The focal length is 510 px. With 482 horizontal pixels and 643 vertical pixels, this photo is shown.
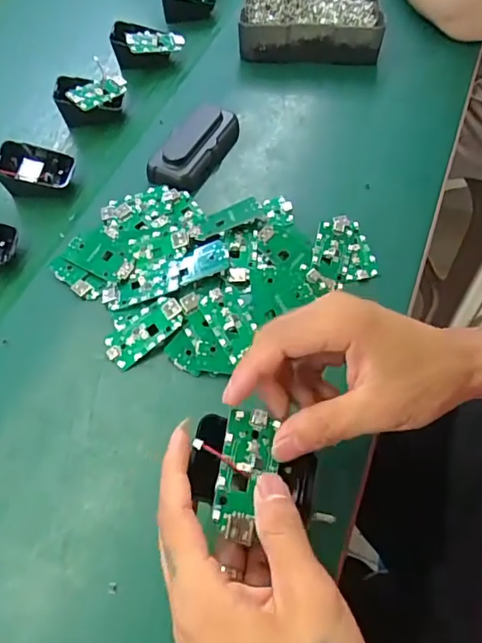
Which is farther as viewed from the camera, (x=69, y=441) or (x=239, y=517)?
(x=69, y=441)

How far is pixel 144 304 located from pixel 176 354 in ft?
0.159

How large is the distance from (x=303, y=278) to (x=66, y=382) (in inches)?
7.71

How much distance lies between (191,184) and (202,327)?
0.154 meters

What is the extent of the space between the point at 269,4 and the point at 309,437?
1.769 ft

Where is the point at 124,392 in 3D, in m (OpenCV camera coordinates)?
(-0.085, 0.051, 0.379)

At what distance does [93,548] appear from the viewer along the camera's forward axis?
0.335m

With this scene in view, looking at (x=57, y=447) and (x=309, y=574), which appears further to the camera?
(x=57, y=447)

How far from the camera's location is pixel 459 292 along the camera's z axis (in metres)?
1.007

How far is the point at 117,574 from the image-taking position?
328 mm

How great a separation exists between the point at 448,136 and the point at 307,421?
36.3 cm

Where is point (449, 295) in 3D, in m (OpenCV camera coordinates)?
(0.421, -0.055, 1.020)

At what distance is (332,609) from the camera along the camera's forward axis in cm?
22.6

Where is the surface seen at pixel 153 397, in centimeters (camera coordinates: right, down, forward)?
(-6.4, 5.4, 37.7)

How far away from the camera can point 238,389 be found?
268 mm

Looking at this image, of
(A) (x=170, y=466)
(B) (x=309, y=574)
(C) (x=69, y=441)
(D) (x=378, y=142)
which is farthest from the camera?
(D) (x=378, y=142)

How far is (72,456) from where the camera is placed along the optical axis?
1.177ft

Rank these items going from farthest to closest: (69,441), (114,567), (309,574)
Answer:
(69,441)
(114,567)
(309,574)

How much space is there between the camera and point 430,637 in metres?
0.478

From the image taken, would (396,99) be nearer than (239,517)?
No

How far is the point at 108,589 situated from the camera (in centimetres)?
32.3

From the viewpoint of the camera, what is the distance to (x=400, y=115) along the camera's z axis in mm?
508

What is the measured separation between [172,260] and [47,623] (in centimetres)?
25.0
